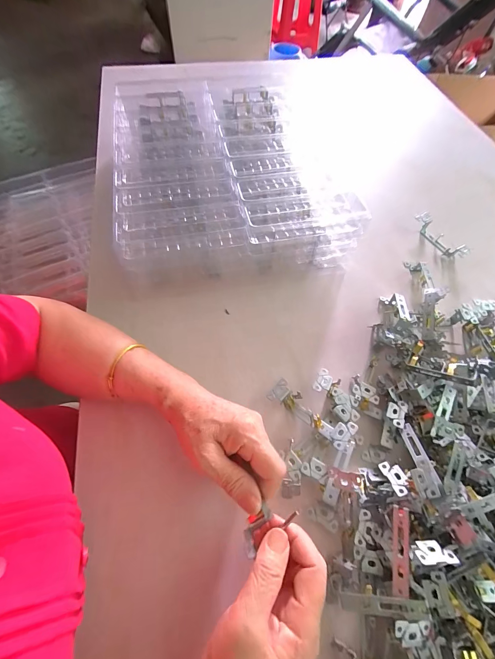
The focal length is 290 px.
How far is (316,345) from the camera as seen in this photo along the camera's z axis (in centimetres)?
41.6

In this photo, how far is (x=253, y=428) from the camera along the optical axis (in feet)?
0.879

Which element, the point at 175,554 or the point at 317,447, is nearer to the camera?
the point at 175,554

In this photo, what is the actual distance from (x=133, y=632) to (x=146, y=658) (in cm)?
2.2

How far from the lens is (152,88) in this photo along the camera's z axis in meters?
0.538

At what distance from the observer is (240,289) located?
44.8cm

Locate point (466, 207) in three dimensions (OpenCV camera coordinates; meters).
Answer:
(0.492, -0.275, 0.651)

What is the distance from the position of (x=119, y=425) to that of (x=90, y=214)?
0.618 metres

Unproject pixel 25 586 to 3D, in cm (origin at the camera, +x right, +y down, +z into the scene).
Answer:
(-14.0, 16.2, 18.8)

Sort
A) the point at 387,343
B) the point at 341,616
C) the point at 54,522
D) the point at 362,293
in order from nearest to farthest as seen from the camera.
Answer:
1. the point at 54,522
2. the point at 341,616
3. the point at 387,343
4. the point at 362,293

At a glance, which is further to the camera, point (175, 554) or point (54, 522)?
point (175, 554)

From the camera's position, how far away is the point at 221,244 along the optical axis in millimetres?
388

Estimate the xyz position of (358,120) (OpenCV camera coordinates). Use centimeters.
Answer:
(31.7, -60.1, 81.9)

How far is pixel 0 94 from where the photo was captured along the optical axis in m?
1.878

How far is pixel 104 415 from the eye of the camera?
34.6cm

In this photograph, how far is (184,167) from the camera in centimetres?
46.0

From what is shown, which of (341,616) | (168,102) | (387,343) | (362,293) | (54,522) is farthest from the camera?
(168,102)

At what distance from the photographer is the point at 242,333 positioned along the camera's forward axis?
428mm

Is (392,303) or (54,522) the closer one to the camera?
(54,522)

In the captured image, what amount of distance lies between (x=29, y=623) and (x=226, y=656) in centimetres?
12.5

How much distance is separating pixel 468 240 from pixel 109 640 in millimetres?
895

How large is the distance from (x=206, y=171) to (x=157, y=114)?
18.1 cm

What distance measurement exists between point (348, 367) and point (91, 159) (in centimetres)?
88.6
